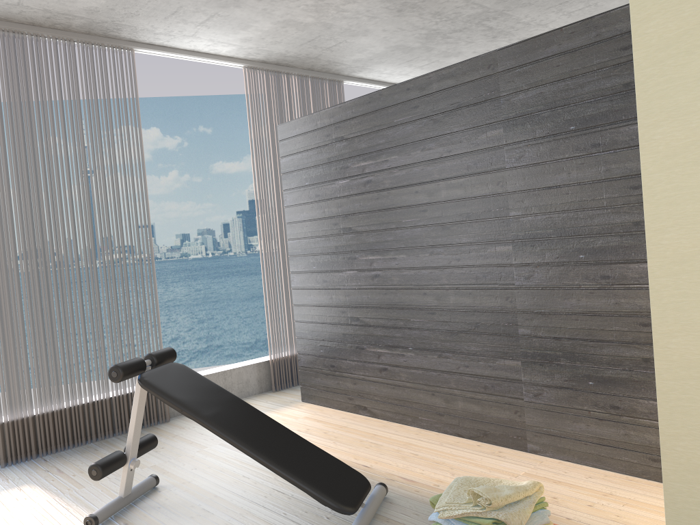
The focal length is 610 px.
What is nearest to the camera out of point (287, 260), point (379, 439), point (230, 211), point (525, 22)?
point (379, 439)

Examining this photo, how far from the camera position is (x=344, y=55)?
5066 mm

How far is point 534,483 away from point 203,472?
1.84m

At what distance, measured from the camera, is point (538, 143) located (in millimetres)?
3041

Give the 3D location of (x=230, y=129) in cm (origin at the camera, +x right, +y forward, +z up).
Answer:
(-652, 3315, 727)

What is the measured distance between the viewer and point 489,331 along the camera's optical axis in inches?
132

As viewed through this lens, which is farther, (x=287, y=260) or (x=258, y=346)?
(x=258, y=346)

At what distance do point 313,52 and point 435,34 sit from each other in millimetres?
993

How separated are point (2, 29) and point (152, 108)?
99.7 ft

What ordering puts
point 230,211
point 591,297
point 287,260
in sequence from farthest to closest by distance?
point 230,211 > point 287,260 > point 591,297

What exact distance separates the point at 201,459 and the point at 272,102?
9.99 ft

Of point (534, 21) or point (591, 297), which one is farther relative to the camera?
point (534, 21)

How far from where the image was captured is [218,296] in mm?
33147

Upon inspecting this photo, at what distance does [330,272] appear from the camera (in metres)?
4.33

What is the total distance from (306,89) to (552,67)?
2904 mm

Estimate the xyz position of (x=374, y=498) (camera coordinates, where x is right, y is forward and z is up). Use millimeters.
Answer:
(111, 2688, -1047)

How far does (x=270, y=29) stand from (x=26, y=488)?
3.30 metres

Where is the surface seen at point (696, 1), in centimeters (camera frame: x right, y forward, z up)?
(96, 169, 73)

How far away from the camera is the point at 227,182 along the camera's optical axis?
33.1m

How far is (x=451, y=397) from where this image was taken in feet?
11.8

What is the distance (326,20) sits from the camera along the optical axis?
4.24m

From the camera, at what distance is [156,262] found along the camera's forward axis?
32.4 metres
